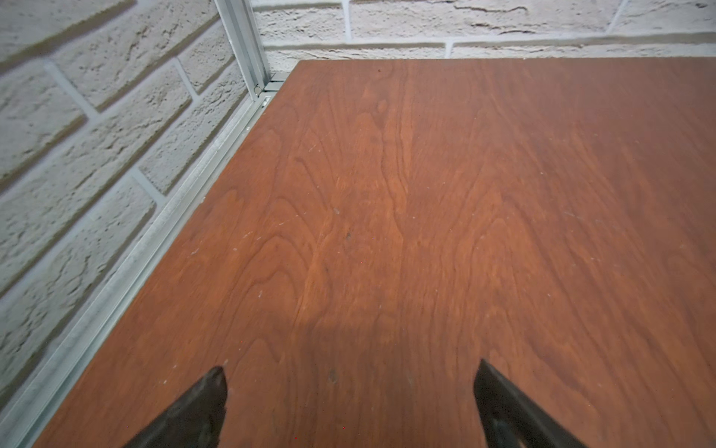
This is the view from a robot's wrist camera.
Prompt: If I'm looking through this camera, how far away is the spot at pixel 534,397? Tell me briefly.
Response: Around 12.9 cm.

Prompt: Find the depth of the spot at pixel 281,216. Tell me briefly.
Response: Estimated at 22.0 cm.

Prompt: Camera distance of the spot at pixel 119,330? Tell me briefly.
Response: Around 17.4 cm.

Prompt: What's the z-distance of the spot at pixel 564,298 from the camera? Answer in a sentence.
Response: It's roughly 15.6 cm from the lens.

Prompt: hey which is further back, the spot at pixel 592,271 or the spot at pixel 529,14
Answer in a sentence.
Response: I think the spot at pixel 529,14.

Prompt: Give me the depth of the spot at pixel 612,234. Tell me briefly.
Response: Approximately 17.8 cm.

